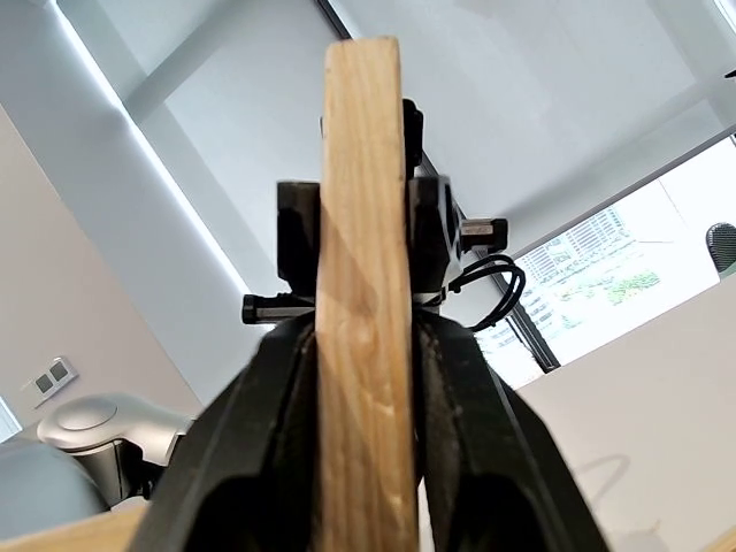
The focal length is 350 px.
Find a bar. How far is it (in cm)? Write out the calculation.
Pixel: (362, 288)
Edges: (316, 294), (409, 294)
Size in pixels = 409 - 316 = 93 px
True size: about 2.2 cm
Distance from the camera = focal length * true size / size in pixels = 350 * 2.2 / 93 = 8.3 cm
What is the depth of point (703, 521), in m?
0.246
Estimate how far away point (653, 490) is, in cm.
29.2
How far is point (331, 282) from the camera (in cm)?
8.2
